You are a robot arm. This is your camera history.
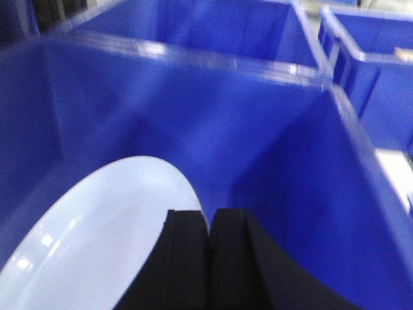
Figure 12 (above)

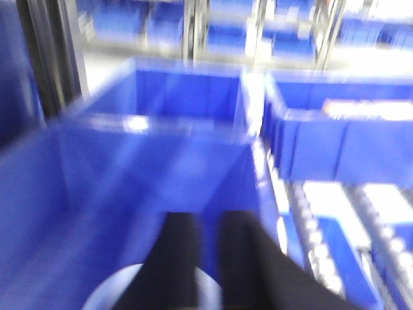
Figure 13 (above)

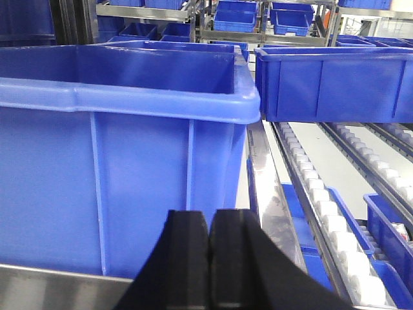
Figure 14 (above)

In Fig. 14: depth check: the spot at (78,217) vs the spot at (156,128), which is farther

the spot at (78,217)

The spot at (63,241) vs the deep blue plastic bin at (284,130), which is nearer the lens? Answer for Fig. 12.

the spot at (63,241)

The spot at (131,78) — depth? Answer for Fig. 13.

89.4 cm

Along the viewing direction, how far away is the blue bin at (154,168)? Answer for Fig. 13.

55.4 cm

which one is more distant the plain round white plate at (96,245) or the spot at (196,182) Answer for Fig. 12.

the spot at (196,182)

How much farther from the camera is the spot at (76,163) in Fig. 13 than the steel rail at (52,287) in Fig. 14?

27.1 cm

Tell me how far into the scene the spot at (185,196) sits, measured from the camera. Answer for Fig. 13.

57.6 cm

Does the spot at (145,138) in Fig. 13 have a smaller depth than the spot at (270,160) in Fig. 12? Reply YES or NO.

NO

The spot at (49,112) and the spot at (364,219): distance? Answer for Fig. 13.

72.5 cm

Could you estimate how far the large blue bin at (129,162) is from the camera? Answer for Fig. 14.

24.2 cm

